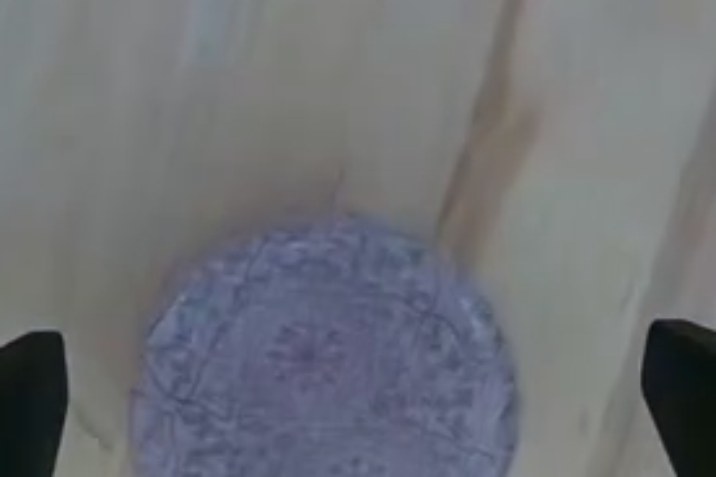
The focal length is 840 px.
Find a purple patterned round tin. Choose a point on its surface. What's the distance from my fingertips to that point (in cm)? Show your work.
Where the fingertips would meet: pixel (349, 355), depth: about 11.0 cm
Purple patterned round tin: pixel (330, 400), depth: about 12.7 cm
Ahead = object depth - fingertip depth = 12.7 - 11.0 = 1.7 cm
Right of the fingertips: about -0.1 cm
Down from the fingertips: about 1.0 cm
Distance = sqrt(ahead^2 + right^2 + down^2) = sqrt(1.7^2 + (-0.1)^2 + 1.0^2) = 2.0 cm
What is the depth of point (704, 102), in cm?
17.0
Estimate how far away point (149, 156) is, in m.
0.161
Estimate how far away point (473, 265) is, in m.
0.169
